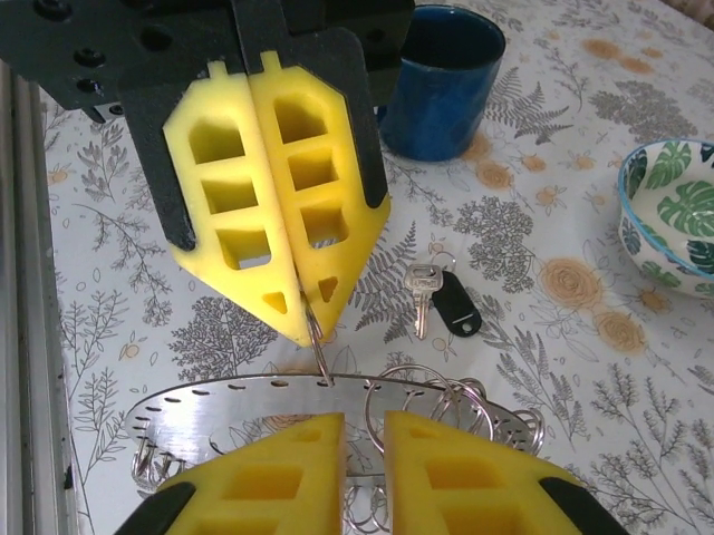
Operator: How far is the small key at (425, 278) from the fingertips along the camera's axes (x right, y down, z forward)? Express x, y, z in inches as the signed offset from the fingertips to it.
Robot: 1.6, -1.1, 7.6
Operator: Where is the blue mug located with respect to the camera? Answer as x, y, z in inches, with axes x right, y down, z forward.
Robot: 2.9, -6.8, 13.5
